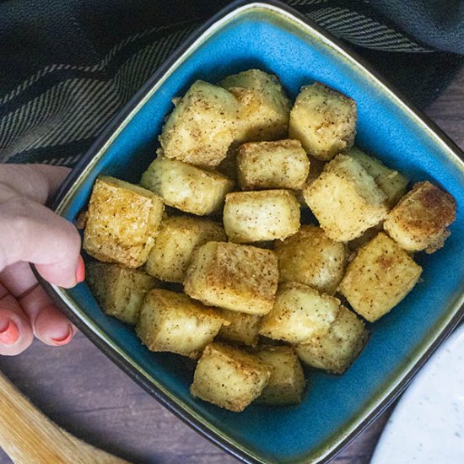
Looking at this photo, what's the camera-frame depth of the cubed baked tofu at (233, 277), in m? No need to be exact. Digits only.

0.29

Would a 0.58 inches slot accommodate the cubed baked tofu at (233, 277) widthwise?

no

